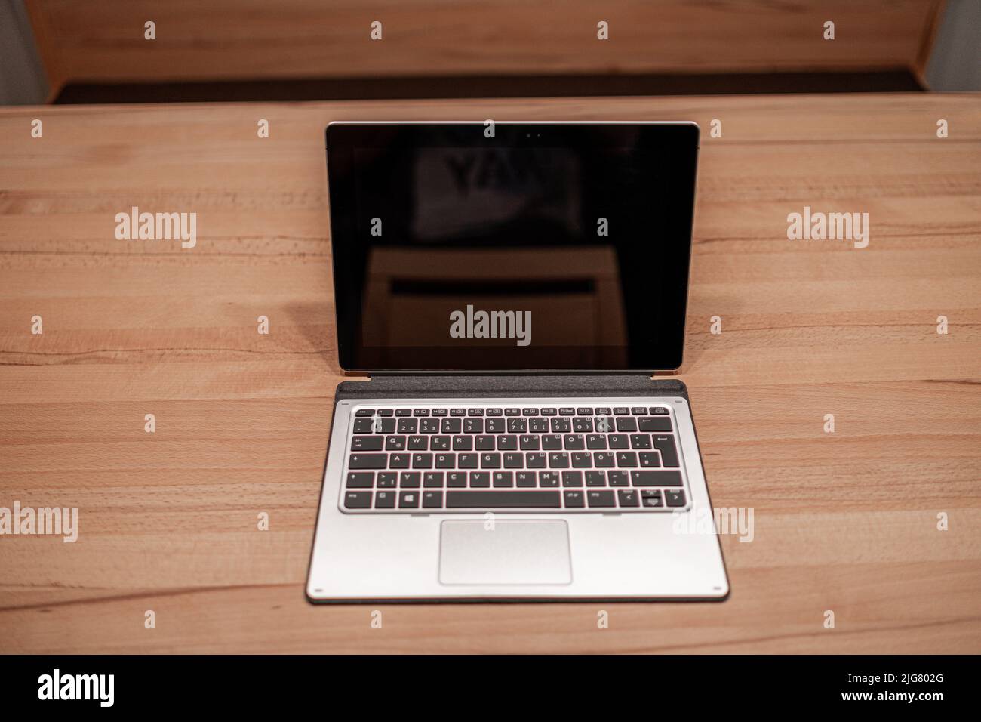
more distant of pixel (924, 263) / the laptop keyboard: pixel (924, 263)
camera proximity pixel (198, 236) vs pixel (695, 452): pixel (695, 452)
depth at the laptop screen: 87.6 cm
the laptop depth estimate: 88.7 cm
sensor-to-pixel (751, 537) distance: 77.7 cm
